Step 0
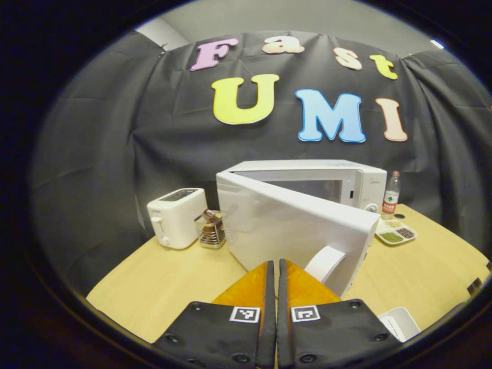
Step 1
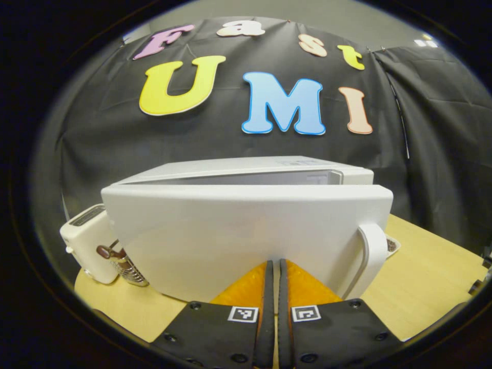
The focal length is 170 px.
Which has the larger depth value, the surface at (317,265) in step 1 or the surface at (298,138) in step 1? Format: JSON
{"value": "surface at (298,138) in step 1"}
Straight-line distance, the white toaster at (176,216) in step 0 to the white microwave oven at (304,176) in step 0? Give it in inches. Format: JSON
{"value_in": 15.5}
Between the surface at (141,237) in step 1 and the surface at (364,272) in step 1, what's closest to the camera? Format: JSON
{"value": "surface at (364,272) in step 1"}
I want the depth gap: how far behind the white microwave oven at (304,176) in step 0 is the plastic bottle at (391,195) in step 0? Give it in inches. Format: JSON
{"value_in": 4.4}
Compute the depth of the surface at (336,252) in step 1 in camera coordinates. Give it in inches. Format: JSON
{"value_in": 5.3}
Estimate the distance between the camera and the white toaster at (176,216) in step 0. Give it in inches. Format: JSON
{"value_in": 18.5}
